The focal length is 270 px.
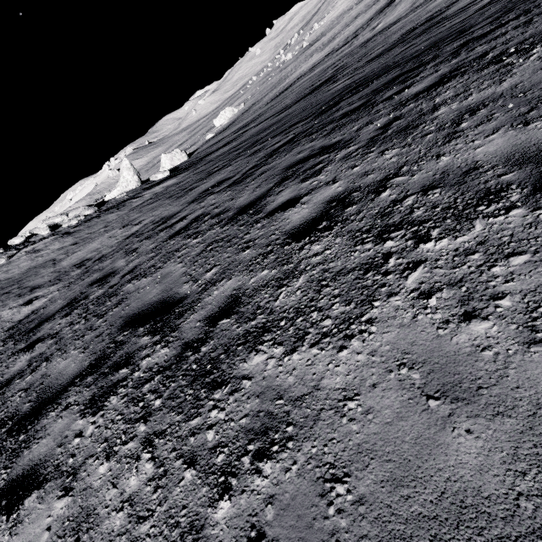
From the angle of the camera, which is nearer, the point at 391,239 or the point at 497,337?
the point at 497,337

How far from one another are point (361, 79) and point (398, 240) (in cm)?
1200

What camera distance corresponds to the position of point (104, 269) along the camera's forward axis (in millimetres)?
7375

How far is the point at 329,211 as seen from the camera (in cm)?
319

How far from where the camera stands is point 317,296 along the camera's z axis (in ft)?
7.27

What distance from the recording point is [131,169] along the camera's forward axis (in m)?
20.8

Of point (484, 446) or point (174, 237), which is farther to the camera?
point (174, 237)

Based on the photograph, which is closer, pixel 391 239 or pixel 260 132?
pixel 391 239

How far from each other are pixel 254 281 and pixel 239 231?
1574 millimetres

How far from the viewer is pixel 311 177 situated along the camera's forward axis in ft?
14.4

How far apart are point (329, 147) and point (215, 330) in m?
4.23

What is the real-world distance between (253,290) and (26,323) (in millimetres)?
7729

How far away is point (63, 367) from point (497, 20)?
444 inches

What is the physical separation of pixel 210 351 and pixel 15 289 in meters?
12.3

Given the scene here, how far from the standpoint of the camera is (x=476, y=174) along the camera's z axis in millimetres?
2318

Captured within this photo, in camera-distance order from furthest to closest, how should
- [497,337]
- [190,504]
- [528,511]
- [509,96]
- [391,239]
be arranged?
[509,96]
[391,239]
[190,504]
[497,337]
[528,511]

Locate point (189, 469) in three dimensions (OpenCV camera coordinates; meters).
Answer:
(-0.50, 1.22, 1.67)

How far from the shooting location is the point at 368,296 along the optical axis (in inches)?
76.2

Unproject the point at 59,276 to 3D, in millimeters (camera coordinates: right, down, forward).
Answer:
(-7431, 194, 9531)

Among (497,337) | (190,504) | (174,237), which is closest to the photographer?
(497,337)

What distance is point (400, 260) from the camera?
6.69 ft

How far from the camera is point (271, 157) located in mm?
7461

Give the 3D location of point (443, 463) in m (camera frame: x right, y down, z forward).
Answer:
(0.70, 0.78, 1.10)
